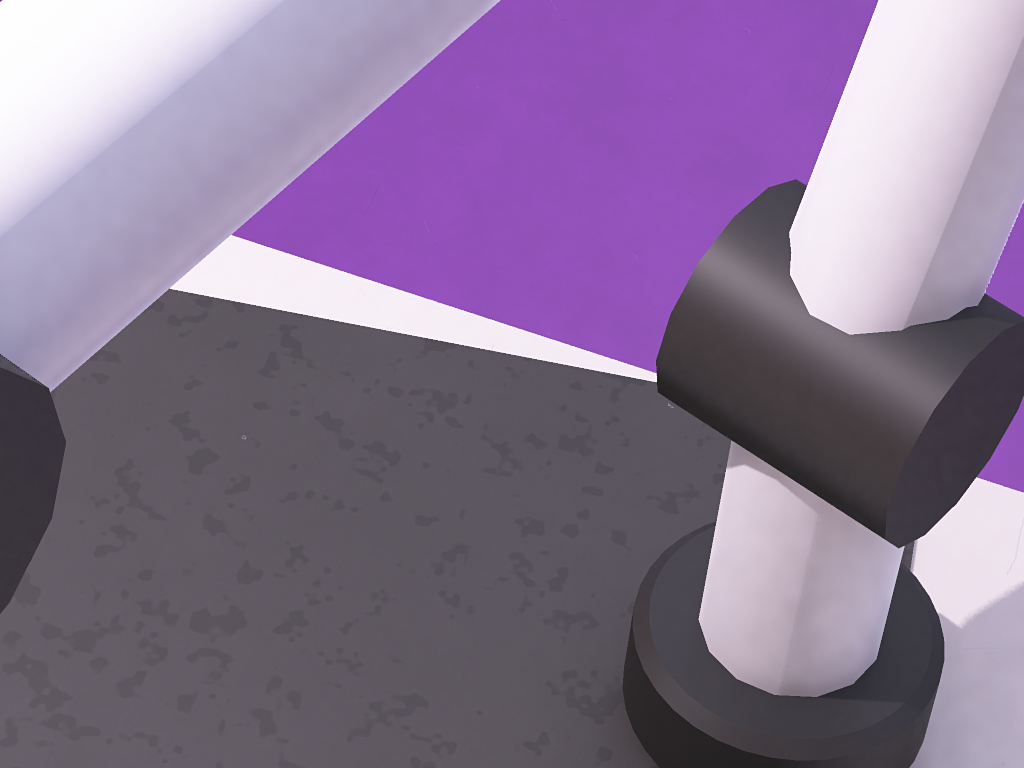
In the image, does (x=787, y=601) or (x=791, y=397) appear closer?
(x=791, y=397)

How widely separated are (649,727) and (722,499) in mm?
75

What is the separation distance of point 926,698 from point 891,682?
0.01 meters

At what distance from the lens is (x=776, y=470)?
856 millimetres

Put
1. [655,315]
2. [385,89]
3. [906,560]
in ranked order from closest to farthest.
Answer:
[385,89] < [906,560] < [655,315]

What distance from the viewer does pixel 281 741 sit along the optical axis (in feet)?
3.07

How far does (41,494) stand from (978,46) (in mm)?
344

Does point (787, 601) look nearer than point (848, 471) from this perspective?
No

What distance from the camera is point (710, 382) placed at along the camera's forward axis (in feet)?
2.76

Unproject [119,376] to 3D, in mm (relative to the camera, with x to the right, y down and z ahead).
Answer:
(-115, -2, 1020)

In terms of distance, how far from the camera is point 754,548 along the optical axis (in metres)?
0.88

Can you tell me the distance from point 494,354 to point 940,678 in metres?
0.18

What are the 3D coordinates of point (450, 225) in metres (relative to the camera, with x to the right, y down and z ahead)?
(-0.038, -0.099, 2.170)

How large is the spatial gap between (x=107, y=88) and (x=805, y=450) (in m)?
0.36

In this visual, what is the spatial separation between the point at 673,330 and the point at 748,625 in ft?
0.32

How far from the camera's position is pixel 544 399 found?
1.03m

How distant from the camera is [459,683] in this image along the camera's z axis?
953 millimetres

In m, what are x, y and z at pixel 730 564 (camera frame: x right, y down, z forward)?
(0.056, 0.046, 0.894)

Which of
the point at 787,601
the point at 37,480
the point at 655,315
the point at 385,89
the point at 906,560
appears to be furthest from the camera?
the point at 655,315

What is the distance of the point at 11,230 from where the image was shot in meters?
0.49

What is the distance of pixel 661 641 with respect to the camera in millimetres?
924

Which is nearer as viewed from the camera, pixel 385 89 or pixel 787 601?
pixel 385 89

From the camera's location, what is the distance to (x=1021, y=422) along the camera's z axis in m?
2.09
